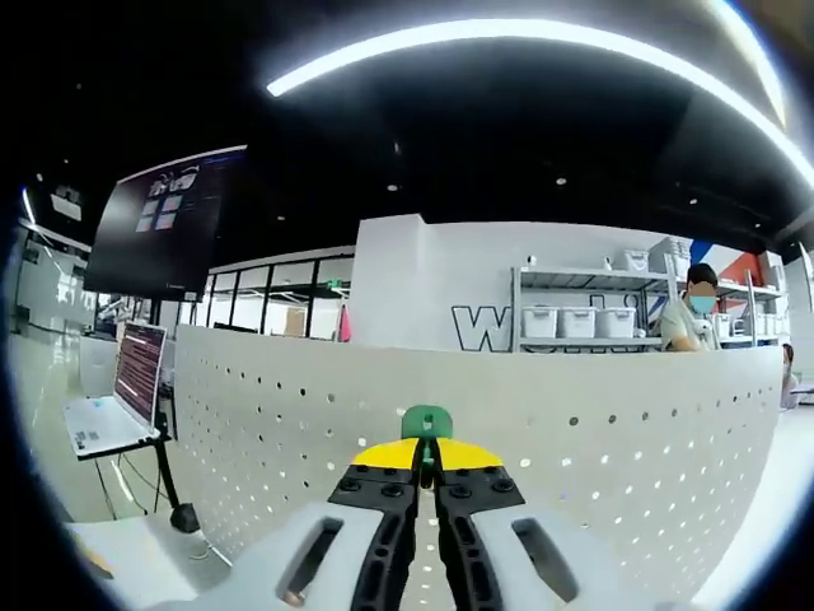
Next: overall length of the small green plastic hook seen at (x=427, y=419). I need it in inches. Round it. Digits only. 1
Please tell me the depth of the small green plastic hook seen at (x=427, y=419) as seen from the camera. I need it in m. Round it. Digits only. 0.13
